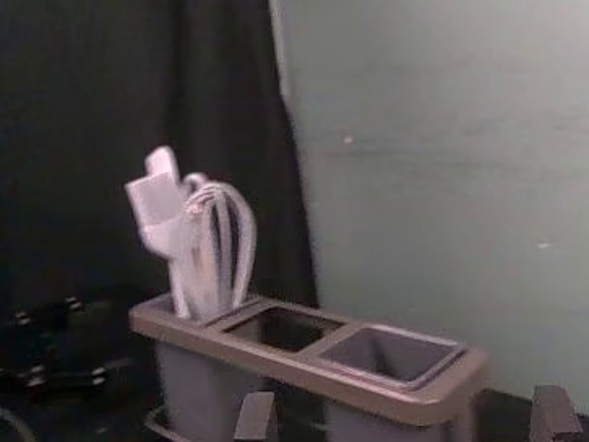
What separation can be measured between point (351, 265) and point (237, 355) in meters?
0.733

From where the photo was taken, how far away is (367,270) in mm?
1063

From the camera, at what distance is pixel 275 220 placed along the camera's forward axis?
109.1 centimetres

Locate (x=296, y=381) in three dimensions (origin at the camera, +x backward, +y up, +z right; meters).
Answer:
(-0.332, -0.081, 0.002)

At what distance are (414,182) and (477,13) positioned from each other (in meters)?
0.266

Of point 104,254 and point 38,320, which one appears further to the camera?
point 104,254

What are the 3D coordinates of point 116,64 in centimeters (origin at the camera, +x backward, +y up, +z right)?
(-94.5, 22.9, -25.8)

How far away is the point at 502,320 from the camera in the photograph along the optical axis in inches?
35.70

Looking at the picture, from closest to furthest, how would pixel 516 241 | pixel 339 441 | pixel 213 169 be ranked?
pixel 339 441
pixel 516 241
pixel 213 169

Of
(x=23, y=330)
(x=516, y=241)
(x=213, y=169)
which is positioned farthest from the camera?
(x=213, y=169)

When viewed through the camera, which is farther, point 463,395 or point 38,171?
point 38,171

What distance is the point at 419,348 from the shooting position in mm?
340

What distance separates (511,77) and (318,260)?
1.613 ft

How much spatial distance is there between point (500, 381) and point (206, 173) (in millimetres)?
557

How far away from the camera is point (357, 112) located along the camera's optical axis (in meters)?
0.982

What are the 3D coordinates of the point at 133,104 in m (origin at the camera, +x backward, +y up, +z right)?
(-0.971, 0.174, -0.238)

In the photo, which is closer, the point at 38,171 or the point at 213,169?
the point at 38,171

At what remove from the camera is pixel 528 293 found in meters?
0.864

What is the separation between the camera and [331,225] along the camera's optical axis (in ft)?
3.583

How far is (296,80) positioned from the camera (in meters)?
1.054

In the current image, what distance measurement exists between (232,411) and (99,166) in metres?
0.636

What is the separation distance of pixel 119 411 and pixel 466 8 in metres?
0.623

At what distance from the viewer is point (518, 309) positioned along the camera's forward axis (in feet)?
2.900
